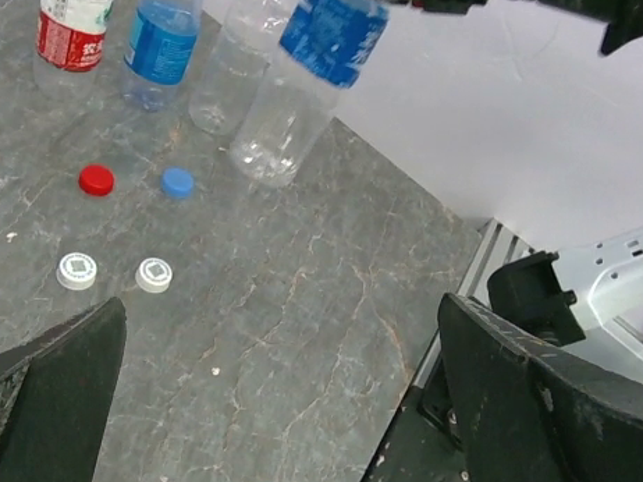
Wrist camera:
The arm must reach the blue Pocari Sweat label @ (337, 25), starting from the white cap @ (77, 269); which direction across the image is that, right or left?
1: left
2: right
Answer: 2: right
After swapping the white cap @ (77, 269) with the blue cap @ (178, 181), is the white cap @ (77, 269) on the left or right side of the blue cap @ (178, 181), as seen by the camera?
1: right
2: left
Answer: 1: right
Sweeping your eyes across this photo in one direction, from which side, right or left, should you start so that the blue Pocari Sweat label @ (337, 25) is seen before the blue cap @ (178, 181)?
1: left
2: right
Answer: 2: right
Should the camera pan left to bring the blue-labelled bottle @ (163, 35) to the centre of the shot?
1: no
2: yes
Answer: 2: yes
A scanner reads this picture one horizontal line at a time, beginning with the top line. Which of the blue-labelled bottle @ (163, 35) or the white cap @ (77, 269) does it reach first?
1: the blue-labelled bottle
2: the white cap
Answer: 1: the blue-labelled bottle
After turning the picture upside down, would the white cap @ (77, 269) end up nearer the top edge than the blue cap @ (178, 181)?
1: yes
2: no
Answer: 1: yes
